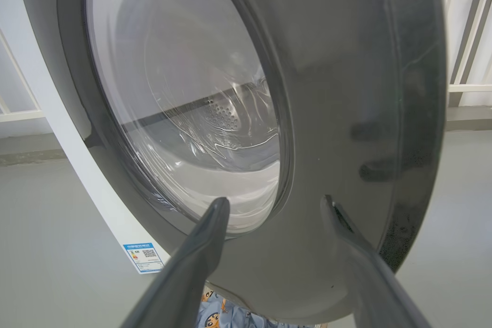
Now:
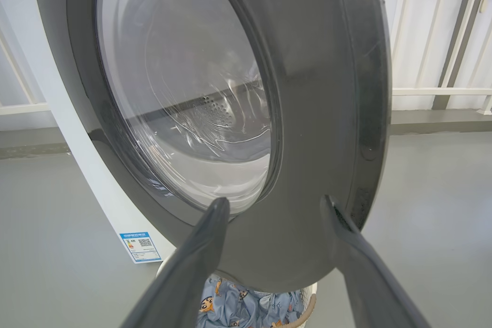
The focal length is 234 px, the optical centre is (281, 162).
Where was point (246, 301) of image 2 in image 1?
[253, 317]
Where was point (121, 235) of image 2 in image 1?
[125, 246]
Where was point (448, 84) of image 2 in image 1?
[460, 81]
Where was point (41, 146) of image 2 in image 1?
[48, 152]
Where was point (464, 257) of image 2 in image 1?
[484, 266]
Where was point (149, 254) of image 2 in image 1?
[154, 265]
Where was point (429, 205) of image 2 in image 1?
[445, 210]
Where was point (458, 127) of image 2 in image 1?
[472, 125]
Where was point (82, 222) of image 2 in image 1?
[88, 229]
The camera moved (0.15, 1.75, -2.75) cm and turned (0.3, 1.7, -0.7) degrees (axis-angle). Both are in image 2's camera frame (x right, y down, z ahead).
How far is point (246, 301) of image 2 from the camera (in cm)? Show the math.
Same point in image 1: (253, 317)
Lens distortion: small
Corrected for the turn = (253, 317) rotated by (-0.3, -1.7, 0.7) degrees = (244, 319)
Shift in y = 319 - 301 = 18 px
Pixels from centre = 319 - 162 = 157 px
Depth = (focal length * move down - pixels from centre * move ahead) / shift = (234 * 1.75 - 157 * (-2.75)) / 18 = (409.5 - (-431.75)) / 18 = 841.25 / 18 = 46.7 cm
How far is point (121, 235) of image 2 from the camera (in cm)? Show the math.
Same point in image 1: (125, 246)
Lens distortion: small
Corrected for the turn = (125, 246) rotated by (-0.3, -1.7, 0.7) degrees = (113, 247)
Shift in y = 247 - 235 = 12 px
Pixels from centre = 247 - 162 = 85 px
Depth = (focal length * move down - pixels from centre * move ahead) / shift = (234 * 1.75 - 85 * (-2.75)) / 12 = (409.5 - (-233.75)) / 12 = 643.25 / 12 = 53.6 cm
